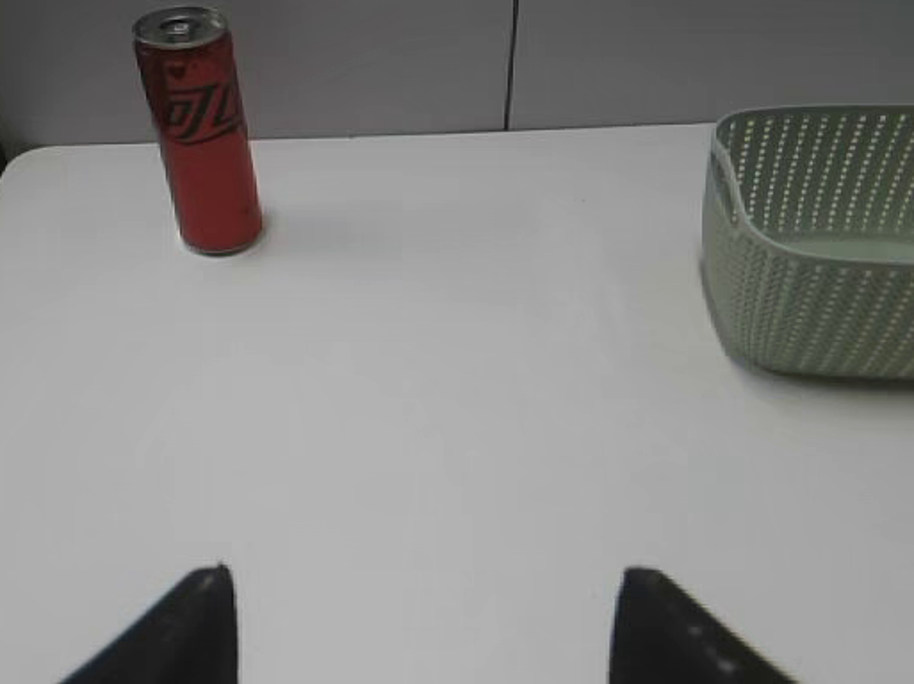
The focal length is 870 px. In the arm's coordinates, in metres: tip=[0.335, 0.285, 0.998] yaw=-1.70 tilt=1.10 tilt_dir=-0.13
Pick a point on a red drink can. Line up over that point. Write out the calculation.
Red drink can: at (198, 129)
Where the gripper would land: below the picture
Offset right in the picture ≈ -0.118 m
Offset up in the picture ≈ 0.377 m
Picture right, in the arm's axes = (cos(yaw), sin(yaw)) = (cos(-1.70), sin(-1.70)) = (-0.129, -0.992)
Picture up, in the arm's axes = (-sin(yaw), cos(yaw)) = (0.992, -0.129)
Move = offset right × picture right + offset up × picture up = -0.118 × (-0.129, -0.992) + 0.377 × (0.992, -0.129) = (0.389, 0.068) m
New position = tip + move = (0.335, 0.285) + (0.389, 0.068) = (0.724, 0.353) m
Distance to move = √(0.389² + 0.068²) = 0.395 m
Lined up already (within 0.02 m)? 0.395 ≥ 0.02, so no
